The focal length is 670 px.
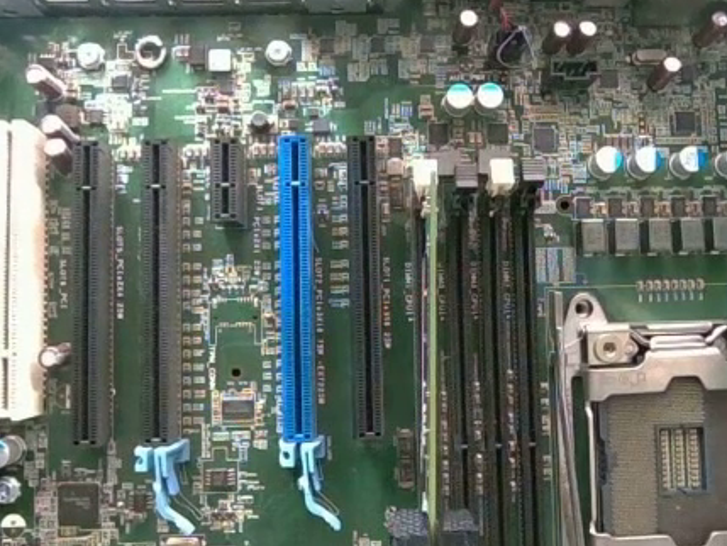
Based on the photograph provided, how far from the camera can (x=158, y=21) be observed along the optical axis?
21.6 centimetres

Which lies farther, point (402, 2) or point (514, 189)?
point (402, 2)

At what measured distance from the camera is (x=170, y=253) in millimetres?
205

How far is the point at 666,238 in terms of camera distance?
0.665 ft

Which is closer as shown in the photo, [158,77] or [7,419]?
[7,419]

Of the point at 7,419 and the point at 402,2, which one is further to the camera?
the point at 402,2

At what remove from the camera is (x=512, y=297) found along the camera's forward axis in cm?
20.4

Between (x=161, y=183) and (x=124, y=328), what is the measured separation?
0.045m

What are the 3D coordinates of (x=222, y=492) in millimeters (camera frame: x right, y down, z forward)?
(-42, 66, 203)

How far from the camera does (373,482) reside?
0.202 metres

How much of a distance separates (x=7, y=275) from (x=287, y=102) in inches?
3.82

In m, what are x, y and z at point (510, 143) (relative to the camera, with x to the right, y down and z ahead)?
(0.047, -0.041, 0.211)

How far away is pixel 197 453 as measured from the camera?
204 millimetres

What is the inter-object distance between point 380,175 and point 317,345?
56 mm

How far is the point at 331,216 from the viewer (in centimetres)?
21.0

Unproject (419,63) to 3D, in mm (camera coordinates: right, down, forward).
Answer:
(18, -67, 213)

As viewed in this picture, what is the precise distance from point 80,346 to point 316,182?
0.281 feet

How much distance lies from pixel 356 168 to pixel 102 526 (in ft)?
0.433

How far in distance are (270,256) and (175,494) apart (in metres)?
0.075

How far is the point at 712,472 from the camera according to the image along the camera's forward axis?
198mm

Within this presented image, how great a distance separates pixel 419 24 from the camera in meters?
0.215
